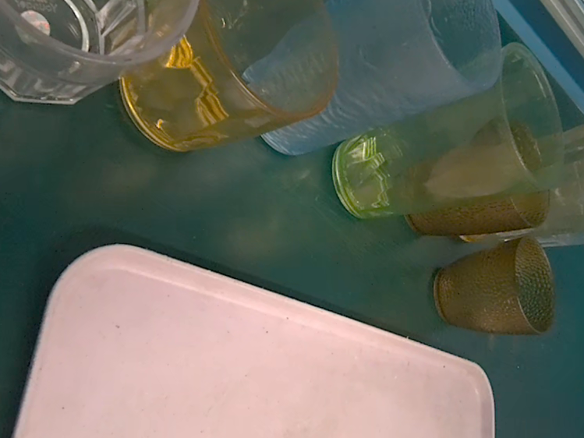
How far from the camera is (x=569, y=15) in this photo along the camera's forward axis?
59.5 centimetres

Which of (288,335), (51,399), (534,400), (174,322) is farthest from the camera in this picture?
(534,400)

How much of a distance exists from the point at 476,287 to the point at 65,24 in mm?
329

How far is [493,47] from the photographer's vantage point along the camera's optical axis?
0.28 meters

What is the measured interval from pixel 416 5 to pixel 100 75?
0.14 meters

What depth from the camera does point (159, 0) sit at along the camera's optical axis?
0.732ft

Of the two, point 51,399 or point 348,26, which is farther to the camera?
point 348,26

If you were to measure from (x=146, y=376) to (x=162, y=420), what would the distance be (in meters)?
0.02

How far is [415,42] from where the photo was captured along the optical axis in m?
0.24

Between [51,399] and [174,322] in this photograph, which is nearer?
[51,399]

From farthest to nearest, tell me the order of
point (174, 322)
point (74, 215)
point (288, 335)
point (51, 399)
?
point (288, 335) → point (174, 322) → point (74, 215) → point (51, 399)

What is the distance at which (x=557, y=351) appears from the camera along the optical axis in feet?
1.92

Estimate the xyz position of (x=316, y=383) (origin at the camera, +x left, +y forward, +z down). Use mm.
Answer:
(-17, 331, 100)

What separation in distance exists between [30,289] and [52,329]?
19 mm

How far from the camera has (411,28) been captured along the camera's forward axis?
241 millimetres

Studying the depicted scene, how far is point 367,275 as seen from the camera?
1.275ft

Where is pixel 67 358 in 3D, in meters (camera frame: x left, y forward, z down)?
(0.099, 0.236, 0.058)

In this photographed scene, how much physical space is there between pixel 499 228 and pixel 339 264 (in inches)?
5.31

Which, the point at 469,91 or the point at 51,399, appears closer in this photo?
the point at 51,399

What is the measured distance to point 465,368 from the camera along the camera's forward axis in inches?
17.50

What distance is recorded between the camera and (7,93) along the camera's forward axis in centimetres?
24.5

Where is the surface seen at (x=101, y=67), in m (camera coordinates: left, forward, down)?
(0.068, 0.193, -0.050)
